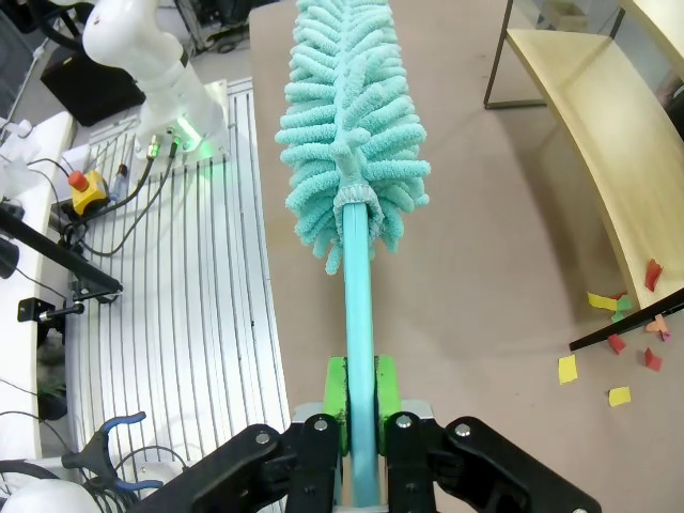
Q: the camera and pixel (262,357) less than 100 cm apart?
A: Yes
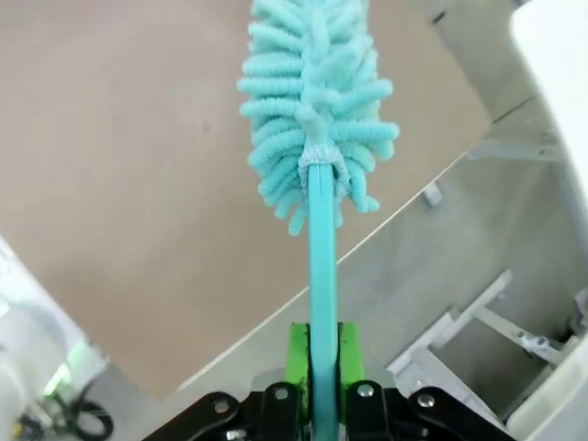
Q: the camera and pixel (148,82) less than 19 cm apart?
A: No
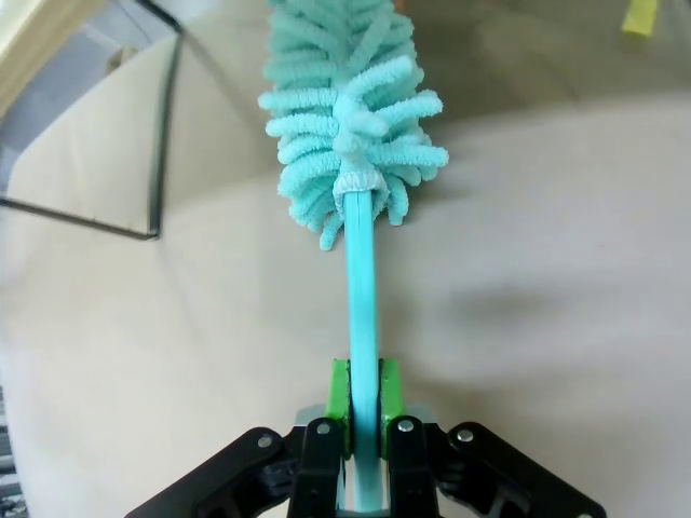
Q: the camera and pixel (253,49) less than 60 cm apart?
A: Yes
